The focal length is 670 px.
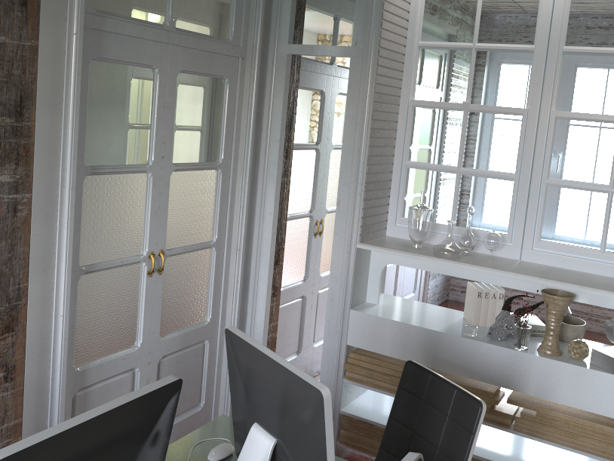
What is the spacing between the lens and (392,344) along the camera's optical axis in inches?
132

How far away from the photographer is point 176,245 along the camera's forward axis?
10.7 feet

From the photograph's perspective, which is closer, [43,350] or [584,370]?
[43,350]

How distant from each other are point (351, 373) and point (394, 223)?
0.82 meters

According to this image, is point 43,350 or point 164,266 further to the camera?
point 164,266

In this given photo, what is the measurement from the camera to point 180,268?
10.9 ft

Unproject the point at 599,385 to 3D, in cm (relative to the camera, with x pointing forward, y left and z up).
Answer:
(289, -126, -67)

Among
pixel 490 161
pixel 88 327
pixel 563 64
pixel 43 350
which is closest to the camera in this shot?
pixel 43 350

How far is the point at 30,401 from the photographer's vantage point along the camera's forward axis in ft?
8.54

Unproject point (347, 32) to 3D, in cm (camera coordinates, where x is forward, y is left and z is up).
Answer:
(334, -20, 101)

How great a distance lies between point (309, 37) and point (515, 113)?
1.13m

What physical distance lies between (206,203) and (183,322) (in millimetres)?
611

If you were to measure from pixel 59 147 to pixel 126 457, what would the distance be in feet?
4.68

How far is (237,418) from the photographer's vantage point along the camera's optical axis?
1.95 metres

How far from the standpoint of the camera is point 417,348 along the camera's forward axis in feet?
10.8

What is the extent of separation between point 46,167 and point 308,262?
7.33 feet

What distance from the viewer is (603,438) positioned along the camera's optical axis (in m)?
2.90

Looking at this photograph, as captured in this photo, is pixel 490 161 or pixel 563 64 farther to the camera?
pixel 490 161

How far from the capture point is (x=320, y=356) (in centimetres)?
479

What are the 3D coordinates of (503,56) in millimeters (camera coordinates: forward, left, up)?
(3268, -982, 866)

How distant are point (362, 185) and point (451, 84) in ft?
2.34

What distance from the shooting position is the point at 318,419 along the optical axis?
158 centimetres

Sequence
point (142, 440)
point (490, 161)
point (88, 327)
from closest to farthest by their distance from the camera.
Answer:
point (142, 440) < point (88, 327) < point (490, 161)
